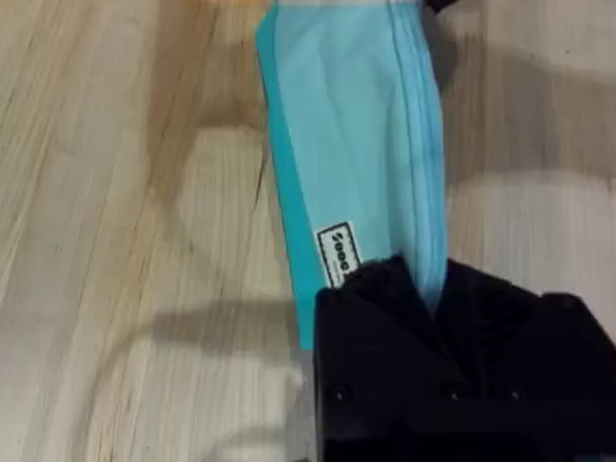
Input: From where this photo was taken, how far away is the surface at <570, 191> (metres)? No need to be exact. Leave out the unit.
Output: 0.28
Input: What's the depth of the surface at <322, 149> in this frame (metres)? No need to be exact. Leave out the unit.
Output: 0.21
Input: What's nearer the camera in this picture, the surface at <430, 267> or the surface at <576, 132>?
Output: surface at <430, 267>
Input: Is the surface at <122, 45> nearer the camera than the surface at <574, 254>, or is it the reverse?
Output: surface at <574, 254>
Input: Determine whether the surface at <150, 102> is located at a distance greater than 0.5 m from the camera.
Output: no
